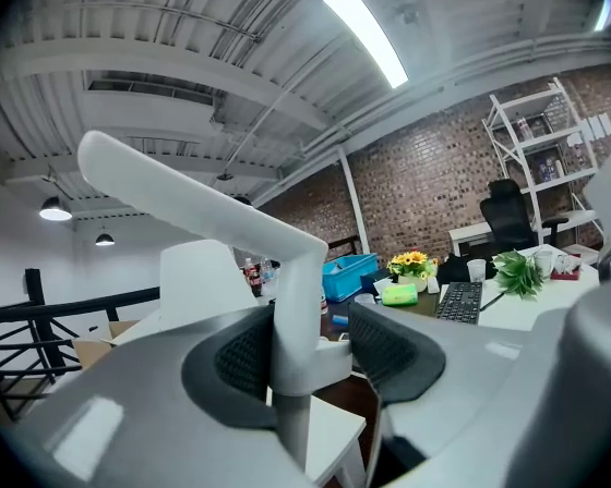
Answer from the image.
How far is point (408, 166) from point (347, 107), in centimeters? 135
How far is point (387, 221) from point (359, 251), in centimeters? 70
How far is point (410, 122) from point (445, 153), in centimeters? 69
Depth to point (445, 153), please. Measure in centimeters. 159
